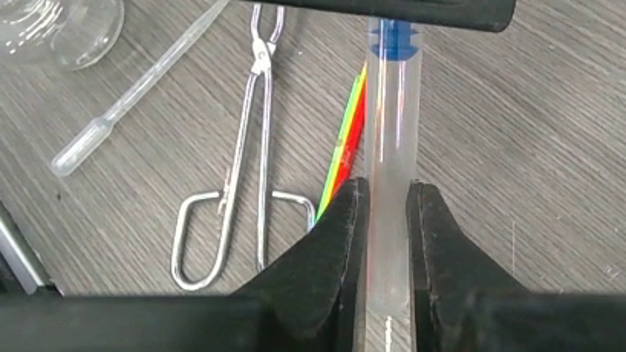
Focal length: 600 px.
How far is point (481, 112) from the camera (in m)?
0.28
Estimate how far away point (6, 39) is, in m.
0.31
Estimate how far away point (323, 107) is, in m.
0.30
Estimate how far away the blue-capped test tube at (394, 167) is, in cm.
14.7
